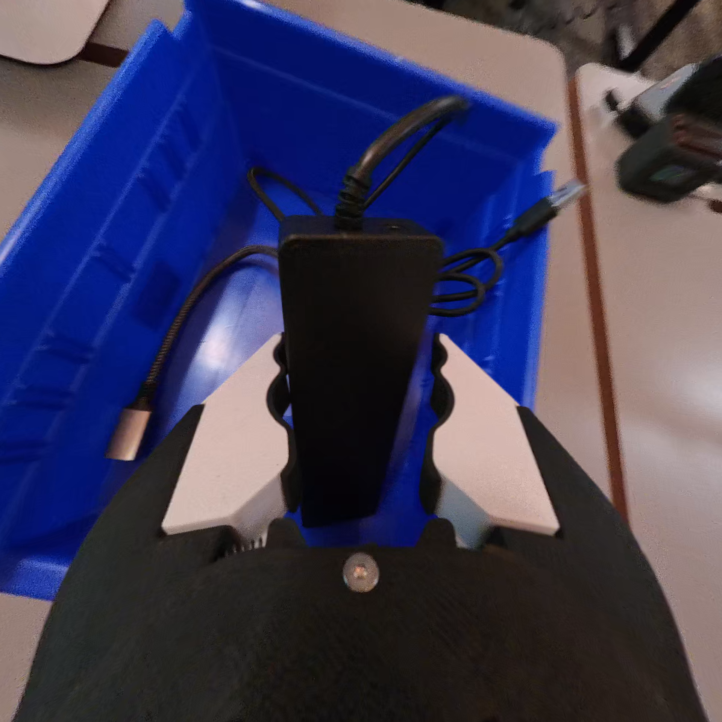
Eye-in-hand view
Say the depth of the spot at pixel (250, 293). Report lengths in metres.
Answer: 0.227 metres.
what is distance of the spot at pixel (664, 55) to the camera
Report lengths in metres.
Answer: 1.649 metres.
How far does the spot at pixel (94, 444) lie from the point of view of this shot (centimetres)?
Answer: 16.8 centimetres.
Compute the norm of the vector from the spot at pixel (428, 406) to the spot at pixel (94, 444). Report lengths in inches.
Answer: 7.9 inches.
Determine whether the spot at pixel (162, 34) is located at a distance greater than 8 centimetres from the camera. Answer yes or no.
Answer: Yes.
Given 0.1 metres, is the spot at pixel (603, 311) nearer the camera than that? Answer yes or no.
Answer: No.
